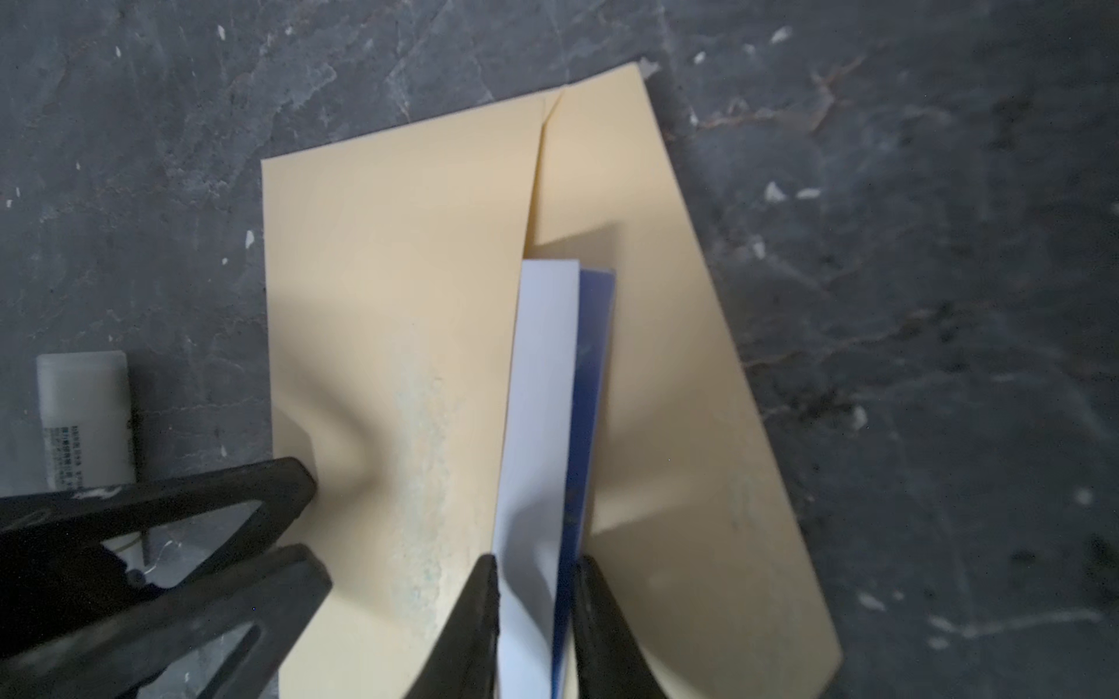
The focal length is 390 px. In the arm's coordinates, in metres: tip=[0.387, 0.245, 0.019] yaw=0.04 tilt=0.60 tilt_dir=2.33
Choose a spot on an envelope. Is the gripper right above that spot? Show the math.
Envelope: at (410, 214)
Going straight down, the gripper lands at: (533, 570)
Gap right in the picture ~ -0.039 m
Gap up in the picture ~ 0.086 m
Picture right, in the arm's axes = (cos(yaw), sin(yaw)) = (cos(0.04), sin(0.04)) = (0.999, 0.040)
Picture up, in the arm's axes = (-sin(yaw), cos(yaw)) = (-0.040, 0.999)
Move = gap right * picture right + gap up * picture up = -0.039 * (0.999, 0.040) + 0.086 * (-0.040, 0.999) = (-0.042, 0.084) m
Target = tip + move = (0.387, 0.245) + (-0.042, 0.084) = (0.345, 0.329) m
Length of the move = sqrt((-0.042)**2 + 0.084**2) = 0.094 m
Lined up (within 0.02 m)? 0.094 >= 0.02, so no
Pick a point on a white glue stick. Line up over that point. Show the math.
White glue stick: at (83, 380)
Going straight down, the gripper lands at: (533, 570)
Gap right in the picture ~ -0.197 m
Gap up in the picture ~ 0.038 m
Picture right, in the arm's axes = (cos(yaw), sin(yaw)) = (cos(0.04), sin(0.04)) = (0.999, 0.040)
Picture up, in the arm's axes = (-sin(yaw), cos(yaw)) = (-0.040, 0.999)
Move = gap right * picture right + gap up * picture up = -0.197 * (0.999, 0.040) + 0.038 * (-0.040, 0.999) = (-0.198, 0.030) m
Target = tip + move = (0.387, 0.245) + (-0.198, 0.030) = (0.189, 0.275) m
Length of the move = sqrt((-0.198)**2 + 0.030**2) = 0.200 m
Already lined up (within 0.02 m)? 0.200 >= 0.02, so no
